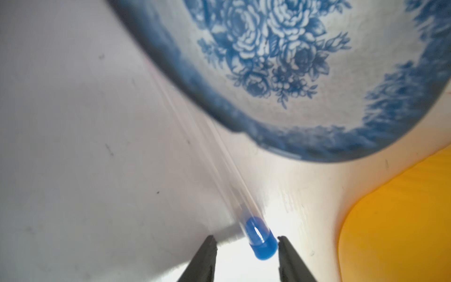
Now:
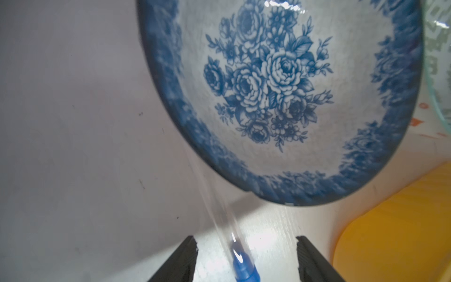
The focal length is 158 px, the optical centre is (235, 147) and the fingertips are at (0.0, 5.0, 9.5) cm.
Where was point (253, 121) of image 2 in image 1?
[249, 70]
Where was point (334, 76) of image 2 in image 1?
[352, 12]
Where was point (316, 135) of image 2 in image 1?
[328, 89]
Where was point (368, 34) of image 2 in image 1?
out of view
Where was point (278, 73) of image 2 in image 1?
[282, 10]
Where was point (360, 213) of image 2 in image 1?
[369, 191]
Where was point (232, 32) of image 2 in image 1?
out of view
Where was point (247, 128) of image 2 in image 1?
[241, 78]
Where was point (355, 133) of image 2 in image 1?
[381, 80]
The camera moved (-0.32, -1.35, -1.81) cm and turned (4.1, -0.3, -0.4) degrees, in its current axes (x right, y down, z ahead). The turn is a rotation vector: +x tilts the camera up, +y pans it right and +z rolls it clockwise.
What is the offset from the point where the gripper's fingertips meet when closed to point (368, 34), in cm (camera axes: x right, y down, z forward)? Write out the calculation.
In image 1: out of view, so can't triangulate
Depth ≈ 9.8 cm
Right of the camera ≈ 8.2 cm
Down from the camera ≈ -6.6 cm
From the fingertips = (right, down, depth) - fingertips = (8.2, -6.6, 9.8) - (0.0, 5.0, 9.5) = (8.2, -11.6, 0.3) cm
Would closing now pinch that exact spot? no
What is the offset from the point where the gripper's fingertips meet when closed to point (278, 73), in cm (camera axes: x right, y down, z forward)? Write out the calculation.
In image 1: (282, 10)
Lens distortion: small
Corrected for the turn = (282, 10) rotated by (-4.1, 0.3, 0.4) degrees = (281, 29)
Parallax in y = 29 - 73 = -44 px
Pixels from centre = 29 - 147 = -118 px
Depth = (focal length · move down - pixels from centre · move ahead) / parallax = (158 · (-1.35) - (-118) · (-1.81)) / (-44) = (-213.3 - 213.58) / (-44) = -426.88 / (-44) = 9.7 cm
Right of the camera ≈ 2.7 cm
Down from the camera ≈ -4.3 cm
From the fingertips = (right, down, depth) - fingertips = (2.7, -4.3, 9.7) - (0.0, 5.0, 9.5) = (2.7, -9.3, 0.2) cm
Would closing now pinch that exact spot? no
